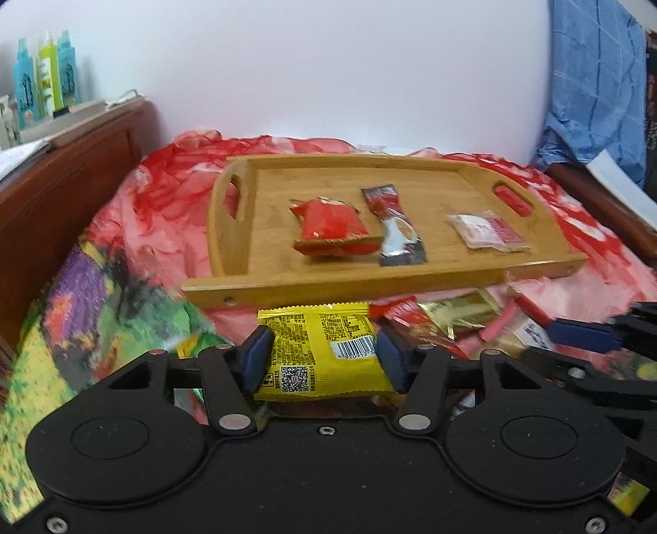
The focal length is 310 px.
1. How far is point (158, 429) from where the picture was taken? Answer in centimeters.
Approximately 5.1 centimeters
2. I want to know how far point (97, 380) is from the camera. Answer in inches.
Approximately 5.6 inches
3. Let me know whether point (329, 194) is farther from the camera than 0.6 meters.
Nope
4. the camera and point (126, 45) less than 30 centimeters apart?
Nope
